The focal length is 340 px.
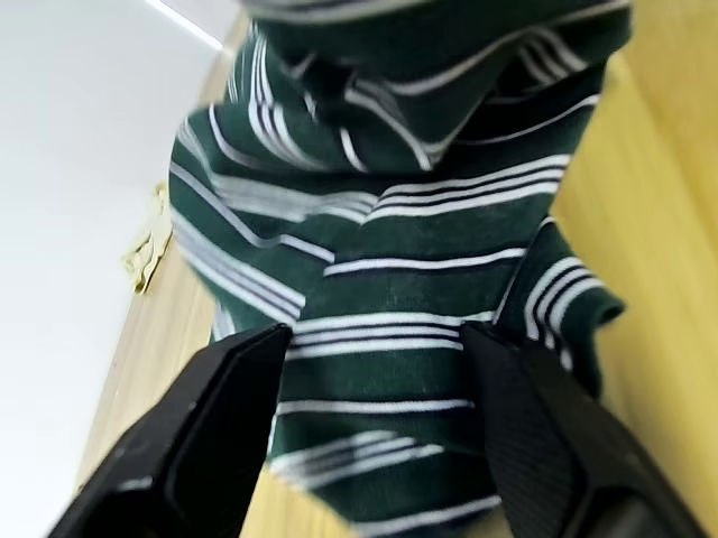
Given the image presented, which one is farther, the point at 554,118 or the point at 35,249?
the point at 35,249

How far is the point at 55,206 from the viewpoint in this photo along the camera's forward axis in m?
0.569

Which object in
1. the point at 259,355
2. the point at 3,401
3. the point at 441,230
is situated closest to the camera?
the point at 259,355

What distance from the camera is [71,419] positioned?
20.74 inches

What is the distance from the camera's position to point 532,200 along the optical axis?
0.101 meters

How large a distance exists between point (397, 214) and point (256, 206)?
65 millimetres

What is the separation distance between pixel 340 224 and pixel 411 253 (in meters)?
0.037

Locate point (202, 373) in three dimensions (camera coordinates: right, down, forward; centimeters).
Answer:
(-3.2, 1.6, 6.7)

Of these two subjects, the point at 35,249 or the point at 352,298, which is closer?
the point at 352,298

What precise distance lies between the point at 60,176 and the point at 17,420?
400 millimetres

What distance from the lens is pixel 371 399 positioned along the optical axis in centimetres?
9.7

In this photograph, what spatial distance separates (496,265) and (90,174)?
77.5 cm

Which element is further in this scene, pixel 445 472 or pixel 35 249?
pixel 35 249

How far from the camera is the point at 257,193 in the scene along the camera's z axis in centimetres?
14.2

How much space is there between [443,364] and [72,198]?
29.52 inches

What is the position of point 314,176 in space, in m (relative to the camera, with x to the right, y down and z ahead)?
(-0.019, -0.046, 0.133)

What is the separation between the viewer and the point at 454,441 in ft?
0.287

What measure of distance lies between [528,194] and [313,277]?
0.248 ft

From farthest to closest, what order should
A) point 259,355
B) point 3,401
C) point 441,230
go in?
point 3,401
point 441,230
point 259,355

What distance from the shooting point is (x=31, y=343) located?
0.514 m

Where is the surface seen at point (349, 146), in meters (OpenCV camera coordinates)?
(-0.005, -0.048, 0.111)

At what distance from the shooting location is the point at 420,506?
0.307 feet

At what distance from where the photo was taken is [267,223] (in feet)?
0.466
